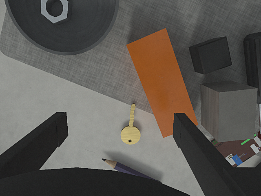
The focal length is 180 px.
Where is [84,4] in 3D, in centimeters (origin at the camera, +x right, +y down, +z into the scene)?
(-4.8, -9.7, 18.7)

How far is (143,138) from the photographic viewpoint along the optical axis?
23.2cm

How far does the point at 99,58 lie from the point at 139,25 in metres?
0.057

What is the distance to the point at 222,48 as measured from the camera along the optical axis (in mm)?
175

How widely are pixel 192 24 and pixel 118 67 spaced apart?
0.093 metres

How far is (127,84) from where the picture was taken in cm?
21.2

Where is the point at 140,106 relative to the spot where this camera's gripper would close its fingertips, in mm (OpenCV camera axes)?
(22, -13, 55)

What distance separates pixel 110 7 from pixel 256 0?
155 mm

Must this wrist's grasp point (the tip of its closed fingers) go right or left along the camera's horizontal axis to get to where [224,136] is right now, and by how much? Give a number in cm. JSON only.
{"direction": "right", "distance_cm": 10.4}

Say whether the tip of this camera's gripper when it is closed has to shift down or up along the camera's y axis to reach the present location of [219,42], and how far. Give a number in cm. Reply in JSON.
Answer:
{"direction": "up", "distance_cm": 7.8}

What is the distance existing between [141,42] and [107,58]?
0.046 m

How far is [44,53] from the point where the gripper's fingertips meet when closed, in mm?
121

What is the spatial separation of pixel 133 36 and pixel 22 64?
0.431 ft

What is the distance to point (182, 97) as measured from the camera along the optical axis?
0.636 feet

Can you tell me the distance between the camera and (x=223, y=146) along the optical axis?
23.3cm

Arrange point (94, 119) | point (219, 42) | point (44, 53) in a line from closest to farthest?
point (219, 42)
point (44, 53)
point (94, 119)

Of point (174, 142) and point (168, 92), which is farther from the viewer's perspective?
point (174, 142)

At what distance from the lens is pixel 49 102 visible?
219mm

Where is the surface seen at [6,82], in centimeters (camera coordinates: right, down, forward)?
(-14.6, -1.9, 21.2)

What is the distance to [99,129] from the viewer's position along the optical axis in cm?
22.8

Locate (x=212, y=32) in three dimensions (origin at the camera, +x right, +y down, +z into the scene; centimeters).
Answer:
(9.1, -7.3, 19.8)

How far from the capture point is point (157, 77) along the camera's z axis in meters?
0.188

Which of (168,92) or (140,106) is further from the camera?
(140,106)

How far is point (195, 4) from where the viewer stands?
19.1cm

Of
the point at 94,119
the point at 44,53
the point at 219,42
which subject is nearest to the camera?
the point at 219,42

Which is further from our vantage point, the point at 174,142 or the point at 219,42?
the point at 174,142

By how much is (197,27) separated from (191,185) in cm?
20.8
